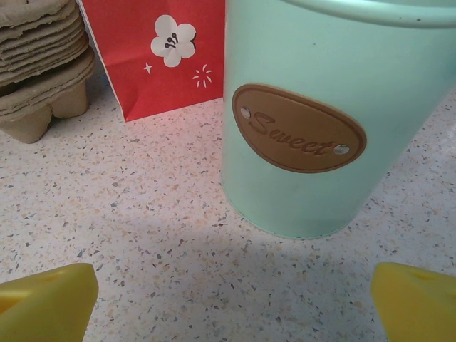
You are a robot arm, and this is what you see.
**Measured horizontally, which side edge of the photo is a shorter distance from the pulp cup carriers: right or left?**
Left

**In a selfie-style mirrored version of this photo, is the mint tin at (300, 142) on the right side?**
No

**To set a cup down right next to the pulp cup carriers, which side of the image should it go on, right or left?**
Left

